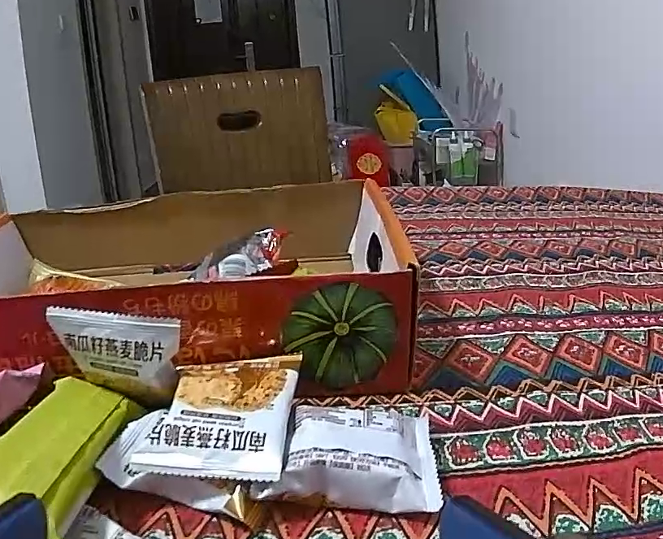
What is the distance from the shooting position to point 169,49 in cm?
455.4

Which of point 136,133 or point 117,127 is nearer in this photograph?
point 117,127

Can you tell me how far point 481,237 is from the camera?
578mm

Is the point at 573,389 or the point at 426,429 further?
the point at 573,389

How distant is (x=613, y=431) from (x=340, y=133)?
70.65 inches

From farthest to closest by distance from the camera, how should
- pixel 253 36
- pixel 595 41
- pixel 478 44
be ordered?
pixel 253 36
pixel 478 44
pixel 595 41

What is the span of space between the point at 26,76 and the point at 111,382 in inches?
109.14

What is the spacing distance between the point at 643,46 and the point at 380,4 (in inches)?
82.74

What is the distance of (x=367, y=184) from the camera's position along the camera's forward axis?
0.480m

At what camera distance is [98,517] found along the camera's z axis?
0.199 metres

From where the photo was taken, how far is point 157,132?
3.949 feet

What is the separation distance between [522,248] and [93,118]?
3.420 m

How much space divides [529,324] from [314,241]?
0.199m

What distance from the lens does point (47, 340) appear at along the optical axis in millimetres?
291

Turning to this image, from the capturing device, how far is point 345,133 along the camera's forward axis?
1.978 meters

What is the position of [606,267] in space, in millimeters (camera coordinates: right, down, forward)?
(242, -9, 493)

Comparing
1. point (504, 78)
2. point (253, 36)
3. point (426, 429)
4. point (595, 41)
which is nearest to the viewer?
point (426, 429)

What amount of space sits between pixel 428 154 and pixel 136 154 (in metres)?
2.760

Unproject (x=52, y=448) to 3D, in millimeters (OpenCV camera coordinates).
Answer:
(-103, 65, 201)

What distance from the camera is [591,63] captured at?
4.268 ft

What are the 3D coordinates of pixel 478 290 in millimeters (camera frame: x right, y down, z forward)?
(111, 14, 449)

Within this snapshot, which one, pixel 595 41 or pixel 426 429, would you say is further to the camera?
pixel 595 41

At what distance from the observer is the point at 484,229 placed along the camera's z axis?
609mm
